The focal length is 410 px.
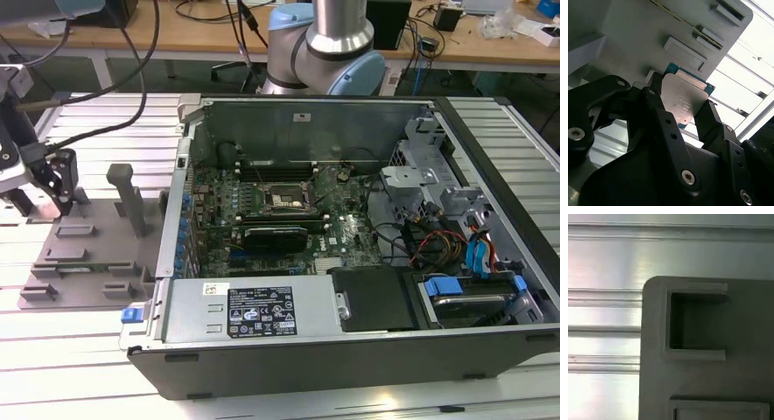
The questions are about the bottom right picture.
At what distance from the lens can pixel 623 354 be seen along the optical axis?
0.811 ft

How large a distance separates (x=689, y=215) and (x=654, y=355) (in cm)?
8.6

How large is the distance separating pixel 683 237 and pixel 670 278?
2.8cm

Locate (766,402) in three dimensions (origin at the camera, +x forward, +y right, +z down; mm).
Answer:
(232, 56, 50)

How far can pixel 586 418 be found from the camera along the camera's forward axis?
246 mm

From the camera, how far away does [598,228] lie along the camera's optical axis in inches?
9.96

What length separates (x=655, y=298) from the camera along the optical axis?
241mm

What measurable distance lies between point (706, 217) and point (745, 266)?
0.122 ft

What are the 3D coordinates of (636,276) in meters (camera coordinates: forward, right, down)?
(0.249, -0.020, -0.024)

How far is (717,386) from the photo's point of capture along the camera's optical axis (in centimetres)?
23.5

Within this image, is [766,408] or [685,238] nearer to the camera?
[766,408]

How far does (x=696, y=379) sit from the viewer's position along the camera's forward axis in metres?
0.236

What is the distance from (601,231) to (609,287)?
34 mm

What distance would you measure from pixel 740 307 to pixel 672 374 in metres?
0.056

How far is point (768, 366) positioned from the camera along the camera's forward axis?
9.20 inches

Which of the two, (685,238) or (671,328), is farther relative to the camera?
(685,238)

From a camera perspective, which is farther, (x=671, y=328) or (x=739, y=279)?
(x=739, y=279)

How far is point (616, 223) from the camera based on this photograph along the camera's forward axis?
9.90 inches

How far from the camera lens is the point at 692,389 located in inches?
9.28

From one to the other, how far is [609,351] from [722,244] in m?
0.093

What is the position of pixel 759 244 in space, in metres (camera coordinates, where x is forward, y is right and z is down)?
(0.245, 0.053, -0.043)
